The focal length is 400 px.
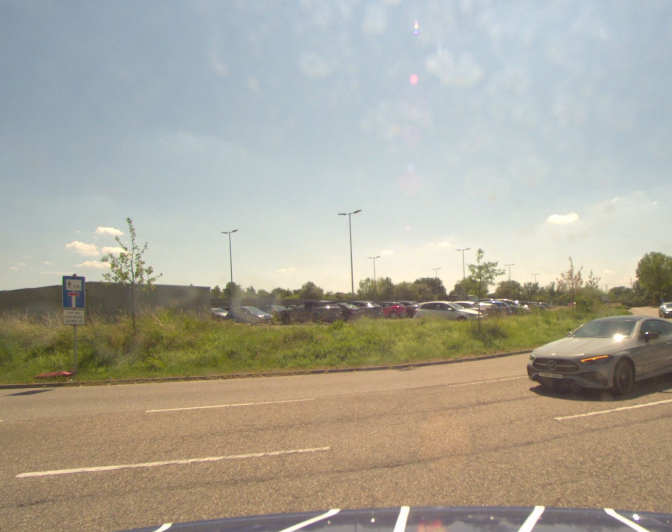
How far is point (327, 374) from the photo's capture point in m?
11.9

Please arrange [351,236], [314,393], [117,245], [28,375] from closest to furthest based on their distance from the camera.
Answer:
[314,393], [28,375], [117,245], [351,236]

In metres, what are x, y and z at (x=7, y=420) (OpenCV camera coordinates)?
(-6.07, 2.98, 8.48)

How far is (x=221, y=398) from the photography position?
9505 millimetres

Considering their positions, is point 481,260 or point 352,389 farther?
point 481,260

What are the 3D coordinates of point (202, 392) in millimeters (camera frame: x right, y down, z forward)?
(-3230, 3215, 10469)

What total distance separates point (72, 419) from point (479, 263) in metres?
15.0

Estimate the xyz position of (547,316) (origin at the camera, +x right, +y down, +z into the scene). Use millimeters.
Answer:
(14180, 3305, 24264)

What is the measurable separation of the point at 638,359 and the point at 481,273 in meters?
10.5

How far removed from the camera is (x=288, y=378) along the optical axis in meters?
11.9

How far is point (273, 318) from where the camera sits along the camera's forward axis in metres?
30.2

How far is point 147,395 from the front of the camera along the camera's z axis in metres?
10.5

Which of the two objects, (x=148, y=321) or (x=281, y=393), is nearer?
(x=281, y=393)

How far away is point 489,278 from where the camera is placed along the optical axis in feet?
56.9

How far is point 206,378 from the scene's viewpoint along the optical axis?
1199cm

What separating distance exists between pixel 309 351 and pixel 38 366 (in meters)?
8.14

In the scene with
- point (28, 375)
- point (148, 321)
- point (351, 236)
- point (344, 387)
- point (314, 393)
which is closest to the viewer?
point (314, 393)

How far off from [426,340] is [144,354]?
9.75 m

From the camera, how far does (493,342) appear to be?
1536 cm

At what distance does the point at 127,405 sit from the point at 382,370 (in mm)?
6609

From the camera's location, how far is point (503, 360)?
43.8ft

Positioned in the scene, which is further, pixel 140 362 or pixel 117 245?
pixel 117 245

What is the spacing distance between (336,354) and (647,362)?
928 centimetres
